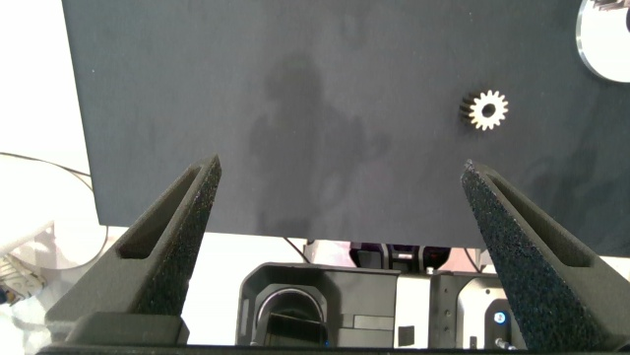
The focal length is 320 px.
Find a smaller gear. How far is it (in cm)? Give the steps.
Location: (484, 107)
Endpoints: (481, 93), (489, 128)
Apparent span = sqrt((489 - 481)^2 + (128 - 93)^2) = 36 px
Physical span: about 4.0 cm
Distance from the camera = focal length * physical span / apparent span = 320 * 4.0 / 36 = 35.6 cm
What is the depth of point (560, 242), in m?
0.09
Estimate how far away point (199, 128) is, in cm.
36.2
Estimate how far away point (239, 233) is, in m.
0.41
